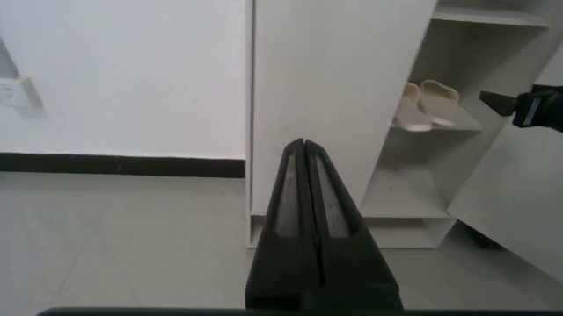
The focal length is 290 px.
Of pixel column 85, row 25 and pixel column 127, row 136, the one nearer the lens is pixel column 85, row 25.
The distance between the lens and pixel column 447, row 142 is 0.645 metres.
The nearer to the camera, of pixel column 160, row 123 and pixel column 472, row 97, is pixel column 472, row 97.
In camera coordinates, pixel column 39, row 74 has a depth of 0.618 metres.
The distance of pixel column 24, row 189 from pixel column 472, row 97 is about 1.074 metres.
